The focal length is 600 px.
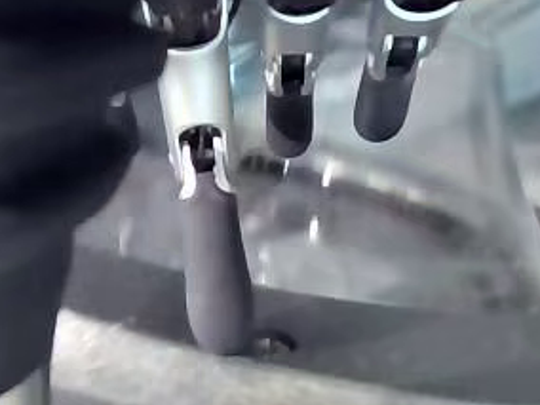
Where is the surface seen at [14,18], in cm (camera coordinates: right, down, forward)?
(-2.2, -1.6, 5.0)

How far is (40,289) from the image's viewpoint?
64mm

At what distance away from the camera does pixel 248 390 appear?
0.543 ft

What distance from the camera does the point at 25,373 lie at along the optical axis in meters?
0.067

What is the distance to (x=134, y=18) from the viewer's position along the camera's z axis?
6.3 cm

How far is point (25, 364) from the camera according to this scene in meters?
0.067

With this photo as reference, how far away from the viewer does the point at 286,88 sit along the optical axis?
17.9 centimetres

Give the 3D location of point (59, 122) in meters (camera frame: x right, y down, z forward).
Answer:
(-0.020, -0.008, 0.056)

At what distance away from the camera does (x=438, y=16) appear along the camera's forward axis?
153mm

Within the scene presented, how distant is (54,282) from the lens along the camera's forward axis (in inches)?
2.59

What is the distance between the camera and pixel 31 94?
52 mm
